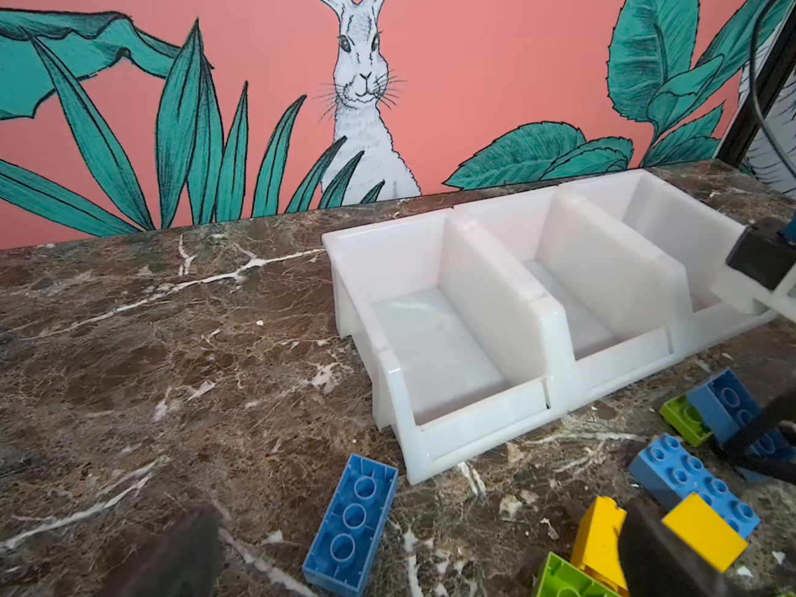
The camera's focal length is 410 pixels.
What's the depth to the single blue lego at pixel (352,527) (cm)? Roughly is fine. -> 23 centimeters
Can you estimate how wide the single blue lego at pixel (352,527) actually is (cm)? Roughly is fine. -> 4 centimeters
